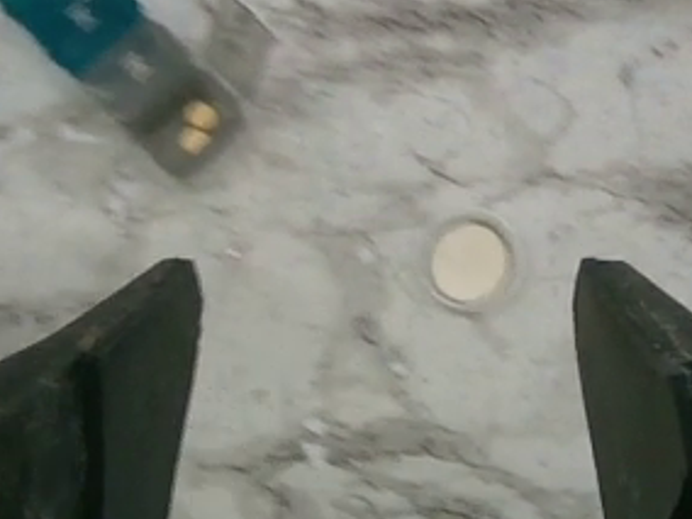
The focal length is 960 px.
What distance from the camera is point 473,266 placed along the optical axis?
37.9 centimetres

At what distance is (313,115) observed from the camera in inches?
15.54

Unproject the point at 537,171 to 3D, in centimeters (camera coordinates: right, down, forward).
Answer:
(7.8, -3.6, 38.4)

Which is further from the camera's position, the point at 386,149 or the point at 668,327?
the point at 386,149

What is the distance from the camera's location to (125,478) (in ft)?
0.38

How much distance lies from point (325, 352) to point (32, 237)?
12.6cm

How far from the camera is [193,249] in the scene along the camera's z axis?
1.275ft

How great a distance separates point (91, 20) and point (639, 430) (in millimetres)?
326

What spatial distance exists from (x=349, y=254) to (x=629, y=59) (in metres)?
0.14

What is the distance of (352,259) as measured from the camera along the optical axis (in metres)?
0.38

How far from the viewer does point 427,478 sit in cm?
36.6

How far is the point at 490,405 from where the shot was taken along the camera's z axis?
36.9 centimetres

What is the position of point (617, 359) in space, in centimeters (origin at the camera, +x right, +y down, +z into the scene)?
(3.5, 1.3, 12.2)

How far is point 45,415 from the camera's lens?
0.306 feet

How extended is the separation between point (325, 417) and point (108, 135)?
145mm

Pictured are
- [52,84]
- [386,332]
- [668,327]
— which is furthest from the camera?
[52,84]

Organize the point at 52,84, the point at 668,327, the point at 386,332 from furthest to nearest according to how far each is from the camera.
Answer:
the point at 52,84, the point at 386,332, the point at 668,327

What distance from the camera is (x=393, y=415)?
372 millimetres

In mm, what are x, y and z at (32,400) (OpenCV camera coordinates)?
(-29, 13, 94)

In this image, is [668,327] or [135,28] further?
[135,28]

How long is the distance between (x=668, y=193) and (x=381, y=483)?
0.16 meters

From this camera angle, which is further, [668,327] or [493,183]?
[493,183]

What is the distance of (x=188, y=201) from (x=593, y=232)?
16.3 cm
